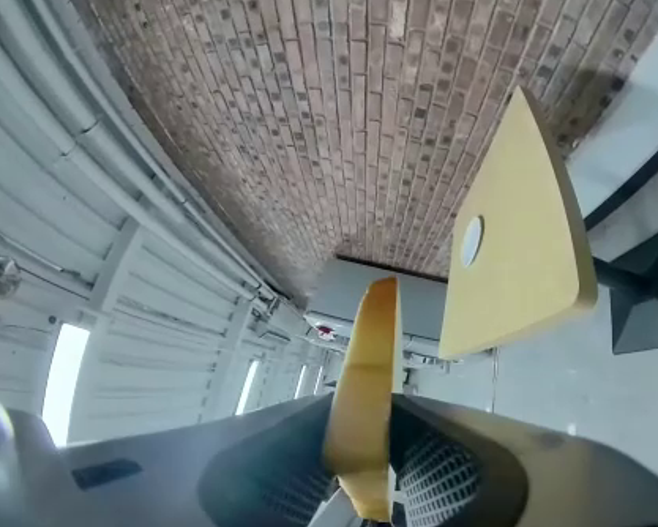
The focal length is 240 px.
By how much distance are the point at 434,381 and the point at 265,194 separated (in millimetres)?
3153

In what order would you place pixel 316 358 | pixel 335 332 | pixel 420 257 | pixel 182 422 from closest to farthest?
pixel 420 257 < pixel 335 332 < pixel 182 422 < pixel 316 358

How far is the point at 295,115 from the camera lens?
39.67 inches

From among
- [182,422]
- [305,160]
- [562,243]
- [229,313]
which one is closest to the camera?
[562,243]

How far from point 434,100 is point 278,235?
171.9 cm

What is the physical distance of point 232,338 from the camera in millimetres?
3293

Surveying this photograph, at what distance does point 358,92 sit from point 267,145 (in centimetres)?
59.8

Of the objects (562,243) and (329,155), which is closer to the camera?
(562,243)

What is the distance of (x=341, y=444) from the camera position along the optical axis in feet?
0.256

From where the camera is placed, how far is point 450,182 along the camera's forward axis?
1.042m

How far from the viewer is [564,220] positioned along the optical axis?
0.238 metres

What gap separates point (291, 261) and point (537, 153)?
252.0 cm

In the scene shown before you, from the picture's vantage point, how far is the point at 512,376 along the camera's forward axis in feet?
3.975

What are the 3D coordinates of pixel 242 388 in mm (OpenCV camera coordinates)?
(-1393, 1903, 3359)

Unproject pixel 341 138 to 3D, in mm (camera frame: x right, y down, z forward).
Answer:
(47, -580, 1048)

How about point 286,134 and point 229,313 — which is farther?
point 229,313

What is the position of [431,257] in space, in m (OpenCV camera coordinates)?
(0.787, -0.052, 1.730)

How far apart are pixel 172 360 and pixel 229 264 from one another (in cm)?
127.2

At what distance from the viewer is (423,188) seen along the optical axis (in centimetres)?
114.6

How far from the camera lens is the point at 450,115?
761 millimetres

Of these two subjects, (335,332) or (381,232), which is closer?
(381,232)

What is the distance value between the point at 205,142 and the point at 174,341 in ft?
6.894

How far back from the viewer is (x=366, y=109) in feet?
2.866
